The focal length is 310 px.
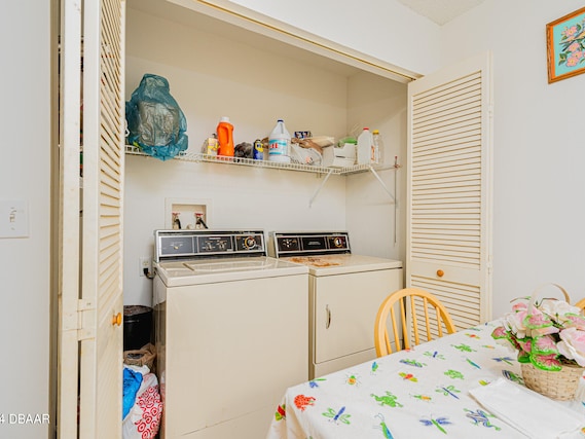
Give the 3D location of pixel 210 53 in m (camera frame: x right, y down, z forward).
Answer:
(-0.60, -1.22, 2.29)

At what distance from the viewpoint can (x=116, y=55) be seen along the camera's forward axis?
1212 millimetres

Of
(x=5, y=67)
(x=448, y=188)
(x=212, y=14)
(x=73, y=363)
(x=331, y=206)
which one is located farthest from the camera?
(x=331, y=206)

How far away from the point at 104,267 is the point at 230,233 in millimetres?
1207

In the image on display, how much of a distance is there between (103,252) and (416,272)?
71.3 inches

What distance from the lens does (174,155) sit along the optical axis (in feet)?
6.18

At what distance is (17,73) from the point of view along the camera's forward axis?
1.07m

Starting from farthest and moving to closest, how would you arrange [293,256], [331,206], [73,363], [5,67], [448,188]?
1. [331,206]
2. [293,256]
3. [448,188]
4. [5,67]
5. [73,363]

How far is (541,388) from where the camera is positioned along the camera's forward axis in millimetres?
868

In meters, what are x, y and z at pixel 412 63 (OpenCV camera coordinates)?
(0.79, -1.02, 2.02)

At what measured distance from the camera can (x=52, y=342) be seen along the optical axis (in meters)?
1.15

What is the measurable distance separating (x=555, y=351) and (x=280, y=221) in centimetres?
198

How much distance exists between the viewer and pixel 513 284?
1760 millimetres

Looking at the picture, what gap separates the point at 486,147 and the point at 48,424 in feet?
7.58

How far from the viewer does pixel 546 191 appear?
1.63 m

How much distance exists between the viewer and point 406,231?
2168 mm

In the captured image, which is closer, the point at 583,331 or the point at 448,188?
the point at 583,331

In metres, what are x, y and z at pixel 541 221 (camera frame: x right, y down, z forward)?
(1.33, 0.01, 1.65)

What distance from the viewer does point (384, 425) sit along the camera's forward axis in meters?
0.75

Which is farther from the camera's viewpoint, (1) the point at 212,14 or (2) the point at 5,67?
(1) the point at 212,14

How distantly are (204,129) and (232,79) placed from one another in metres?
0.47

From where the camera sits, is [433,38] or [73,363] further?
[433,38]

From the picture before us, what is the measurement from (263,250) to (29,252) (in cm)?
139
